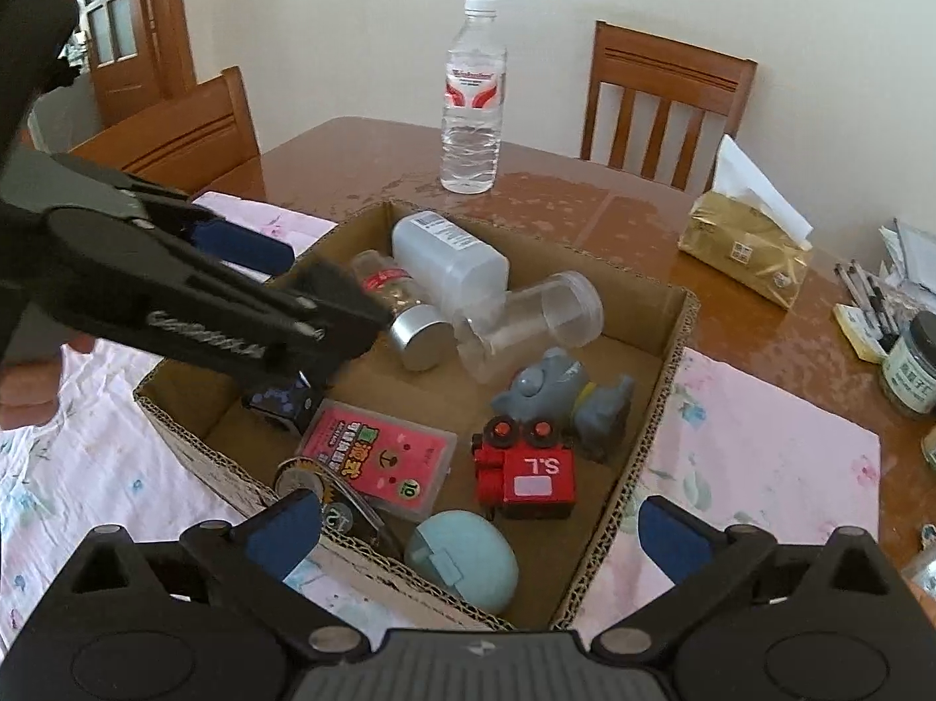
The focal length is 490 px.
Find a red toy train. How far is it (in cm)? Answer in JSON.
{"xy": [525, 467], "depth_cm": 24.3}
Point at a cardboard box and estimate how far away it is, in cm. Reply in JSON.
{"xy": [205, 447], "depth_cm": 20.6}
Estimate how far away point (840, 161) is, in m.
0.869
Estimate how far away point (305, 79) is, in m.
1.366
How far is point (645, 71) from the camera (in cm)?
92.6
